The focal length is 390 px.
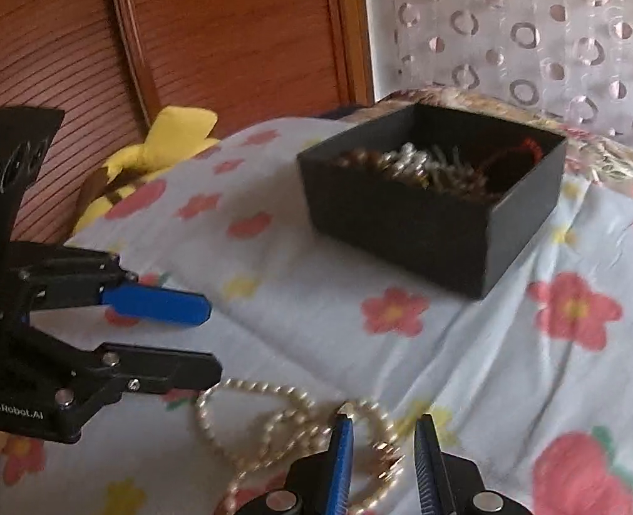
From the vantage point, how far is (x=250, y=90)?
103.0cm

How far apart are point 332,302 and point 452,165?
13.6cm

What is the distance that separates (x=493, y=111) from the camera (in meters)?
1.15

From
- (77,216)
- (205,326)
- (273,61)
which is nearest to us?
(205,326)

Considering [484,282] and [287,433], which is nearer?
[287,433]

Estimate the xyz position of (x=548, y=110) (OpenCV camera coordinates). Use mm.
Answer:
(1135, -828, 1643)

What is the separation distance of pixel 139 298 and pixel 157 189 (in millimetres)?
252

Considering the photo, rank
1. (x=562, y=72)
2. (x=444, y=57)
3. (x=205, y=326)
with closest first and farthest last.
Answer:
(x=205, y=326)
(x=562, y=72)
(x=444, y=57)

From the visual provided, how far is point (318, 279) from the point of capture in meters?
0.22

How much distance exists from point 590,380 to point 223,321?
19.3 centimetres

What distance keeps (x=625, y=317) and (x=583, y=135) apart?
1182mm

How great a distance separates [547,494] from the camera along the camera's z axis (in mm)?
102

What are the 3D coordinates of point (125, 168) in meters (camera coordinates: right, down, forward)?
(-0.371, -0.185, 0.671)

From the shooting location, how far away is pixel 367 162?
0.25 m

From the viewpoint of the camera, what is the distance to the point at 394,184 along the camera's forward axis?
184 millimetres

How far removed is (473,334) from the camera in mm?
170

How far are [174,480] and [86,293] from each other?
0.349 feet

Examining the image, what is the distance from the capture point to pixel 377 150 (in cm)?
27.7

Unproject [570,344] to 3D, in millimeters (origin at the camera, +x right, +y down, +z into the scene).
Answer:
(120, 38, 152)

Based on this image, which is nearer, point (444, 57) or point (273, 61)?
point (273, 61)

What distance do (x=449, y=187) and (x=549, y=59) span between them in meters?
1.88

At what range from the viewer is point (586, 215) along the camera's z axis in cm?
23.1

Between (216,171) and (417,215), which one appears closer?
(417,215)
